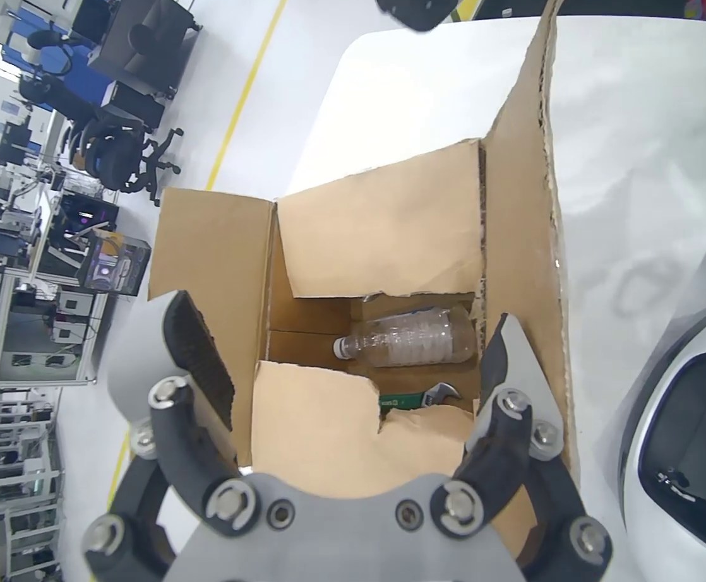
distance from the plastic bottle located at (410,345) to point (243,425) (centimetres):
21.1
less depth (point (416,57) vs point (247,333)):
point (247,333)
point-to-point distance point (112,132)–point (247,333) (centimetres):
318.0
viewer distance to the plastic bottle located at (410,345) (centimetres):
35.8
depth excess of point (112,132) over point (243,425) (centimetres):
212.4
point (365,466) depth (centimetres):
23.6
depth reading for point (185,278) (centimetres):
31.4
